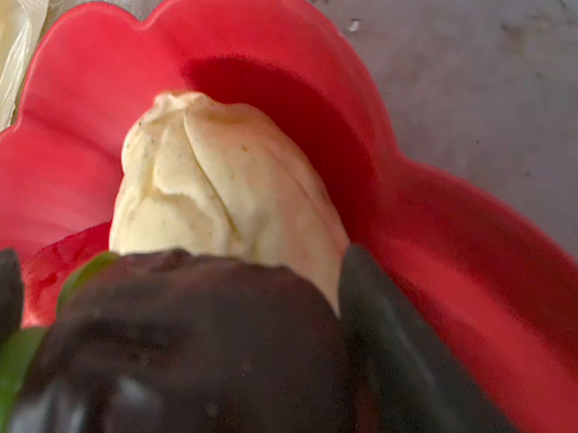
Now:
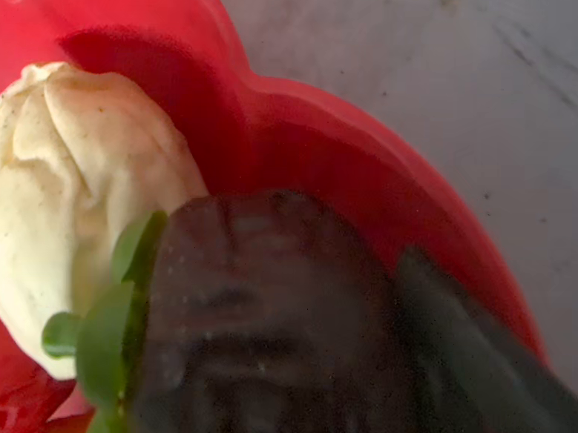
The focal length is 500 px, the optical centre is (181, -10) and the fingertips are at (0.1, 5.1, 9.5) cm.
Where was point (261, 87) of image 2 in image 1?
[408, 169]
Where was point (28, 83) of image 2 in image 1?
[164, 111]
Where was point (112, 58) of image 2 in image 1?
[239, 87]
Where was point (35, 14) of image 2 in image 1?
[161, 42]
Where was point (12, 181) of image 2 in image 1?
[158, 215]
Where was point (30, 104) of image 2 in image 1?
[169, 134]
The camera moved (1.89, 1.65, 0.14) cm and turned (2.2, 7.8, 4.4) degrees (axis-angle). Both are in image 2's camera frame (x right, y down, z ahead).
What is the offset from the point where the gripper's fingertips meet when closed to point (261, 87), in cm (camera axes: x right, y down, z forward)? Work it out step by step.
Match in image 1: (408, 169)
Lens distortion: small
Without the rotation = (408, 169) rotated by (-2.2, -7.8, -4.4) degrees = (346, 166)
Shift in x = 346 - 261 = 85 px
Pixels from centre = 346 - 181 = 165 px
Depth = (focal length * move right - pixels from centre * move ahead) / shift = (500 * 1.89 - 165 * 0.14) / 85 = (945 - 23.1) / 85 = 921.9 / 85 = 10.8 cm
Right of the camera = (x - centre x) * depth / focal length = (261 - 181) * 10.8 / 500 = 1.7 cm
Down from the camera = (y - centre y) * depth / focal length = (87 - (-10)) * 10.8 / 500 = 2.1 cm
Offset = (right, down, depth) - fingertips = (1.7, 2.1, 10.8) - (0.1, 5.1, 9.5) = (1.6, -3.0, 1.3) cm
If I closed now, would that point be between the fingertips? no
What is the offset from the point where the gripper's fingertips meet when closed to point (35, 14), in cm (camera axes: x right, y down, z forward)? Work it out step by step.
Match in image 1: (161, 42)
Lens distortion: small
Without the rotation = (161, 42) rotated by (-2.2, -7.8, -4.4) degrees = (97, 66)
Shift in x = 97 - 35 = 62 px
Pixels from centre = 97 - 181 = -84 px
Depth = (focal length * move right - pixels from centre * move ahead) / shift = (500 * 1.89 - (-84) * 0.14) / 62 = (945 - (-11.76)) / 62 = 956.76 / 62 = 15.4 cm
Right of the camera = (x - centre x) * depth / focal length = (35 - 181) * 15.4 / 500 = -4.5 cm
Down from the camera = (y - centre y) * depth / focal length = (14 - (-10)) * 15.4 / 500 = 0.7 cm
Offset = (right, down, depth) - fingertips = (-4.5, 0.7, 15.4) - (0.1, 5.1, 9.5) = (-4.6, -4.4, 5.9) cm
If I closed now, would that point be between the fingertips? no
